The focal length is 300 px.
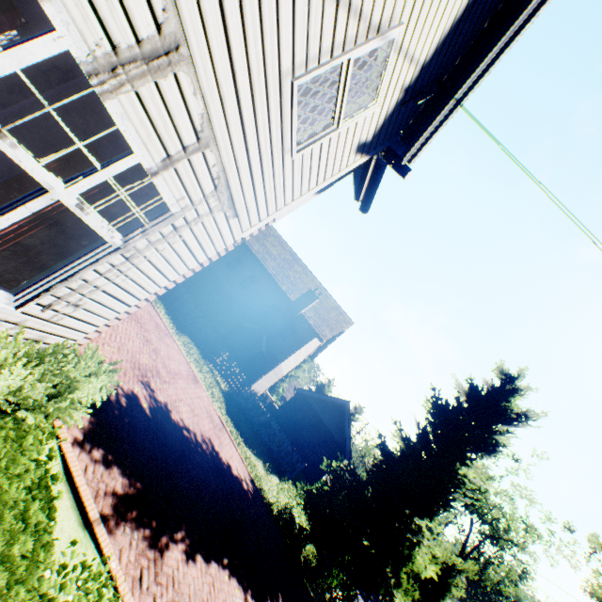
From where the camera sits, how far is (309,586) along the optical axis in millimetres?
12828

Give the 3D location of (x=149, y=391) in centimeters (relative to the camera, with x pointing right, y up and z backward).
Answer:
(-417, -249, -826)

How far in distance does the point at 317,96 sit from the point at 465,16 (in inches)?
91.5

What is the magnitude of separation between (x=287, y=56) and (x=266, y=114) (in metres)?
0.55

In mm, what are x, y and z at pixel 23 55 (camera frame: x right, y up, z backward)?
(-1630, 1437, -1765)

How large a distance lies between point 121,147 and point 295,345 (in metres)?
17.4

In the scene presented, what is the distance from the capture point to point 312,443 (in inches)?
795

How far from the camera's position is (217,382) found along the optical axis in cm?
1762

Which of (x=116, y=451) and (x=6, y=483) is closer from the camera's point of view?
(x=6, y=483)

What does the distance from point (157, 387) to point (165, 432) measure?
66.9 inches

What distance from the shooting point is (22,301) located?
319 centimetres

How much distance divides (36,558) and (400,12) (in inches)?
263

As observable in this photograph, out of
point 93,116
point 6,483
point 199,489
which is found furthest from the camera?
point 199,489

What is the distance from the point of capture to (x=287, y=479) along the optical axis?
1688 centimetres

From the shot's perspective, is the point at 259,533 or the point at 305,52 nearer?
the point at 305,52

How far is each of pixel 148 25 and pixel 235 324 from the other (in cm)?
2123

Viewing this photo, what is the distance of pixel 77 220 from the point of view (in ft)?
10.4

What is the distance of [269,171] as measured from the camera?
402 cm

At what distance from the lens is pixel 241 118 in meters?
3.07

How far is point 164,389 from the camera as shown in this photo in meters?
9.38

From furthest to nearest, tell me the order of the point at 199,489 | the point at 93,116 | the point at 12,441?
the point at 199,489
the point at 93,116
the point at 12,441

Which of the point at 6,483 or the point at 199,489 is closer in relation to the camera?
the point at 6,483

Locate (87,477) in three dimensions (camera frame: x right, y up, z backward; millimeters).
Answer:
(-3188, -2628, -4484)
